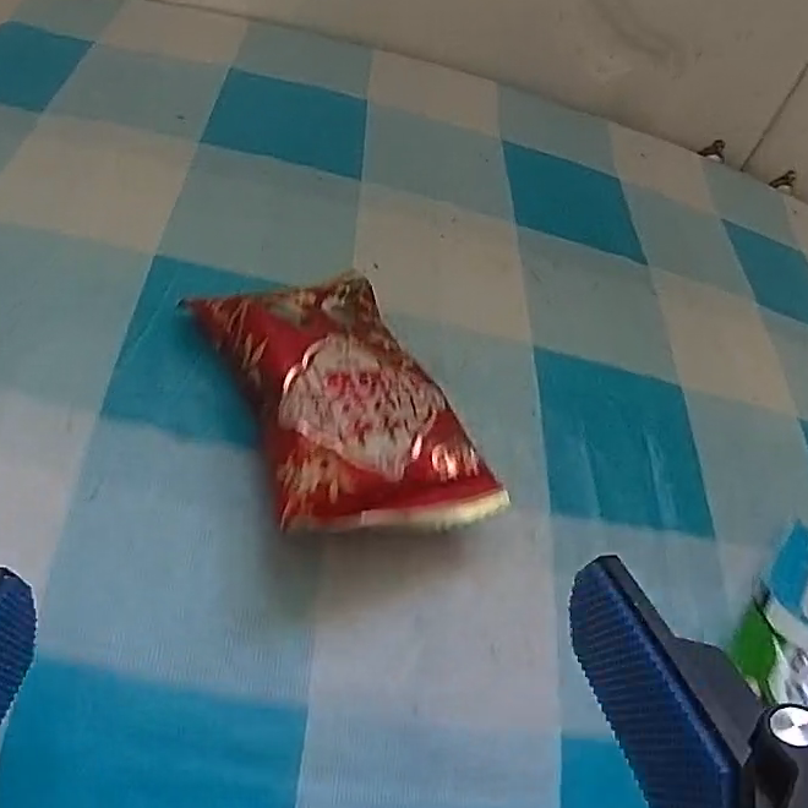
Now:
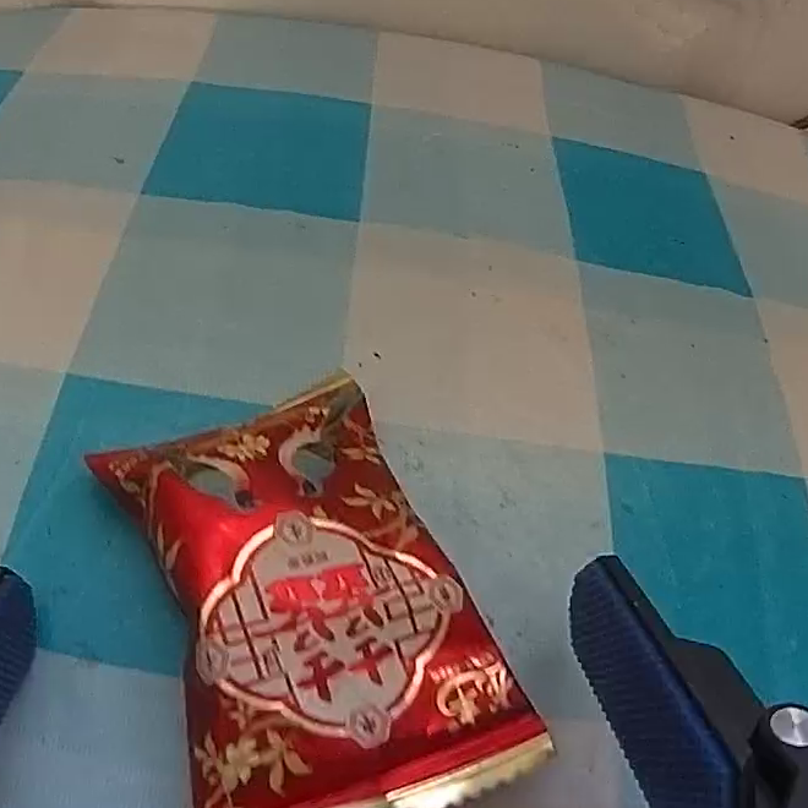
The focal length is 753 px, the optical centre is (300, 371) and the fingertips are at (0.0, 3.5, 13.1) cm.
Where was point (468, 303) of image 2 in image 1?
[438, 241]
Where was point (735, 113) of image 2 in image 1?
[649, 138]
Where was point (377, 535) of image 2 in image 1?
[388, 358]
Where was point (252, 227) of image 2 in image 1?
[284, 174]
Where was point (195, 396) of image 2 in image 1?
[253, 277]
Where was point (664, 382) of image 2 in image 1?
[577, 309]
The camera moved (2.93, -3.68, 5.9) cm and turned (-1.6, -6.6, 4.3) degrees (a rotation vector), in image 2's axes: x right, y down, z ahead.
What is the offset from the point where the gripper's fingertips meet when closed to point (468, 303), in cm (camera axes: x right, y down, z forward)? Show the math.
Match in image 1: (438, 241)
Lens distortion: small
Without the rotation = (438, 241) rotated by (1.6, 6.6, -4.3) degrees = (520, 202)
Parallax in y = 202 − 303 = -101 px
Pixels from centre = 202 − 371 = -169 px
Depth = (focal length × move down − pixels from centre × move ahead) / parallax = (753 × (-3.68) − (-169) × 5.9) / (-101) = (-2771.04 − (-997.1)) / (-101) = -1773.94 / (-101) = 17.6 cm
Right of the camera = (x − centre x) × depth / focal length = (468 − 300) × 17.6 / 753 = 3.9 cm
Down from the camera = (y − centre y) × depth / focal length = (303 − 371) × 17.6 / 753 = -1.6 cm
Offset = (right, down, depth) − fingertips = (3.9, -1.6, 17.6) − (0.0, 3.5, 13.1) = (3.9, -5.1, 4.5) cm
Between the fingers? no
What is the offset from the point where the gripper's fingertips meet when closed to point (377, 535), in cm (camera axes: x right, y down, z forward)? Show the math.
Match in image 1: (388, 358)
Lens distortion: small
Without the rotation = (388, 358) rotated by (1.6, 6.6, -4.3) degrees = (476, 326)
Parallax in y = 326 − 535 = -209 px
Pixels from centre = 326 − 371 = -45 px
Depth = (focal length × move down − pixels from centre × move ahead) / parallax = (753 × (-3.68) − (-45) × 5.9) / (-209) = (-2771.04 − (-265.5)) / (-209) = -2505.54 / (-209) = 12.0 cm
Right of the camera = (x − centre x) × depth / focal length = (377 − 300) × 12.0 / 753 = 1.2 cm
Down from the camera = (y − centre y) × depth / focal length = (535 − 371) × 12.0 / 753 = 2.6 cm
Offset = (right, down, depth) − fingertips = (1.2, 2.6, 12.0) − (0.0, 3.5, 13.1) = (1.2, -0.9, -1.1) cm
Between the fingers? maybe
